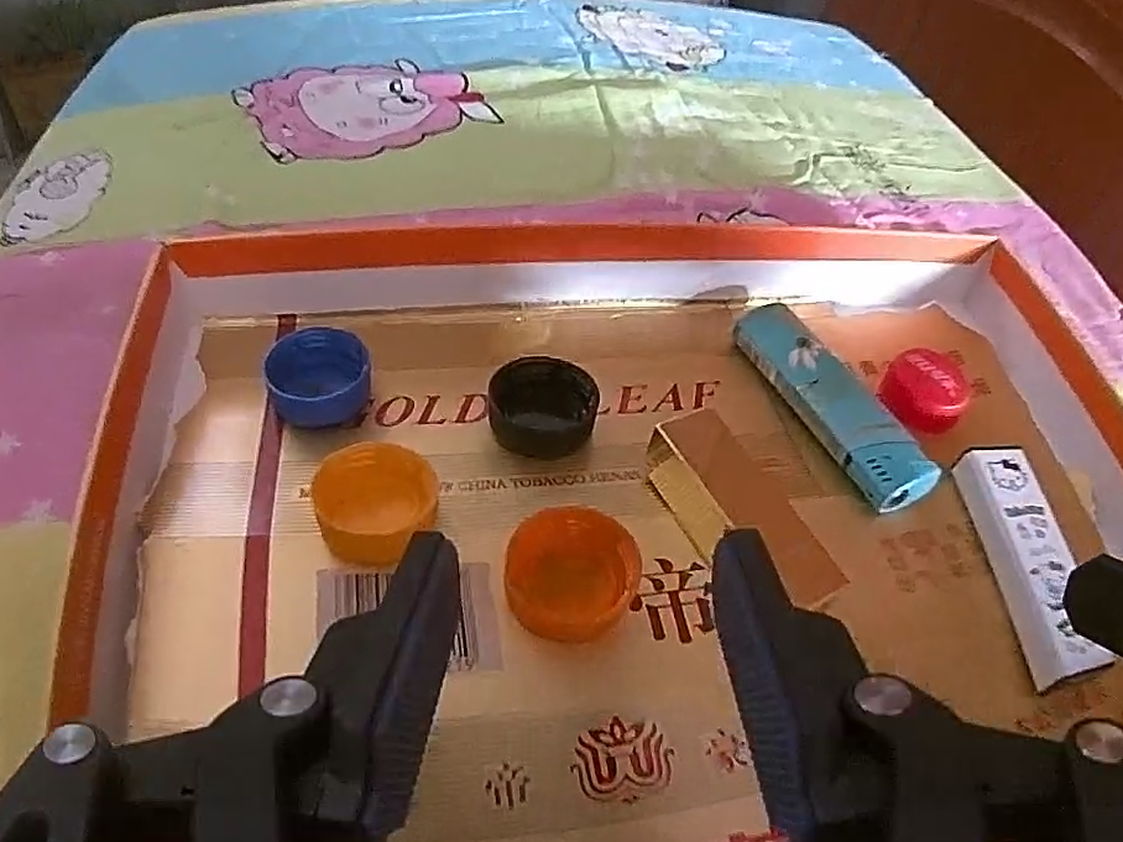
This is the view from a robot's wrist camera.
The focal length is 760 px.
Q1. depth of the black cap at <544, 403>
(1) 9.0 cm
(2) 5.9 cm
(3) 21.0 cm
(4) 13.7 cm
A1. 3

Q2. What is the distance between the camera and the gold box?
(1) 25.2 cm
(2) 17.5 cm
(3) 12.2 cm
(4) 8.5 cm
A2. 2

Q3. How do the orange cap at <572, 570> and the blue cap at <317, 376> compare, which is closer to the camera?
(1) the blue cap
(2) the orange cap
A3. 2

Q4. Between the orange-rimmed cardboard tray and the teal lighter, which is further from where the shot was taken?
(1) the orange-rimmed cardboard tray
(2) the teal lighter
A4. 2

Q5. open gripper how much for the black cap at <544, 403>?
(1) 3.1 cm
(2) 1.8 cm
A5. 1

